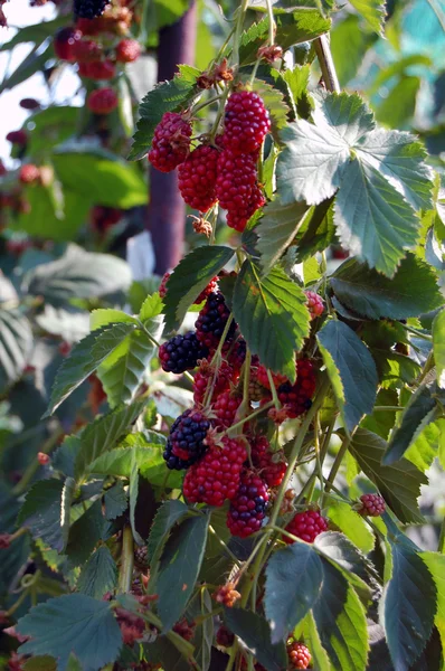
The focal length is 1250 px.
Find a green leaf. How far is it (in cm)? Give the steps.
Location: (271, 317)
Edges: (248, 261), (292, 380)
Size in pixels = √((292 − 248)² + (380 − 261)²) = 127 px
Real size ≈ 5.0 cm
Distance from the camera = focal length × real size / size in pixels = 1250 × 5.0 / 127 = 49.2 cm
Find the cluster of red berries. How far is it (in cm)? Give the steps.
Location: (217, 159)
Edges: (228, 225), (229, 96)
Size in pixels = √((229 − 228)² + (225 − 96)²) = 129 px
Real size ≈ 5.1 cm
Distance from the camera = focal length × real size / size in pixels = 1250 × 5.1 / 129 = 49.4 cm
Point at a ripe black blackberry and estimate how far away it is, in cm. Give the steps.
Location: (187, 440)
Edges: (174, 469), (198, 410)
Size in pixels = √((198 − 174)² + (469 − 410)²) = 64 px
Real size ≈ 2.5 cm
Distance from the camera = focal length × real size / size in pixels = 1250 × 2.5 / 64 = 48.8 cm
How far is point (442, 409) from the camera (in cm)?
49.0
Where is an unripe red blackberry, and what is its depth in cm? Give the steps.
Location: (199, 178)
Edges: (197, 209), (202, 144)
Size in pixels = √((202 − 197)² + (209 − 144)²) = 65 px
Real size ≈ 2.7 cm
Distance from the camera = focal length × real size / size in pixels = 1250 × 2.7 / 65 = 51.9 cm
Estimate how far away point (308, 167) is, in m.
0.475
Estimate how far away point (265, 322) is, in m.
0.495
